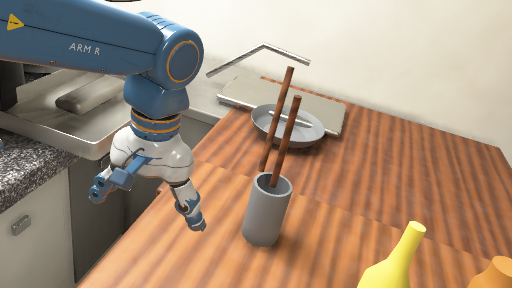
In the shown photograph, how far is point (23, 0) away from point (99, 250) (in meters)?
1.728

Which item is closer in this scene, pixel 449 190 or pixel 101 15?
pixel 101 15

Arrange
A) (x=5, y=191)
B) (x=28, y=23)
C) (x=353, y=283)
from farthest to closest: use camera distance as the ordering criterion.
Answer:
(x=5, y=191)
(x=353, y=283)
(x=28, y=23)

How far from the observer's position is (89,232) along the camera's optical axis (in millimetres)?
1638

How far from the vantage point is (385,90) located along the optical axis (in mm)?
1840

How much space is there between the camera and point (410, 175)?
1.379 metres

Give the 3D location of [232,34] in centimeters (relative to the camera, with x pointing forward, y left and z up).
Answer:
(192.8, 11.8, 55.1)

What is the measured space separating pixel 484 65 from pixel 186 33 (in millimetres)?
1682

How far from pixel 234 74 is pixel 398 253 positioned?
1.412 m

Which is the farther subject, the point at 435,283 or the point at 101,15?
the point at 435,283

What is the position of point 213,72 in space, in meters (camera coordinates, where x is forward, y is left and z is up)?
(1.660, 0.184, 0.310)

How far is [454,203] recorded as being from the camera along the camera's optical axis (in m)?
1.279

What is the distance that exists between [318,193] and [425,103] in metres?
0.952

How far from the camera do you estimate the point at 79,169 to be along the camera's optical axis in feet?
4.645

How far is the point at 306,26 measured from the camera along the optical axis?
1.809 meters

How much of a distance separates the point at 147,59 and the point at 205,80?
1.384 metres

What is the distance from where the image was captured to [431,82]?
5.790ft

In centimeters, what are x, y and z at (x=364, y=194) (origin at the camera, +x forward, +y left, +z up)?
(121.7, -34.5, -16.1)

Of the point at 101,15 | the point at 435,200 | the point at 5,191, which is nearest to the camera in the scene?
the point at 101,15

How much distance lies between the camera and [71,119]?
1201 millimetres

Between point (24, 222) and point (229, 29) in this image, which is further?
point (229, 29)

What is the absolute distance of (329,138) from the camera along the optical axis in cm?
149.7

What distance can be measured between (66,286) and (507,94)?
207.5 cm
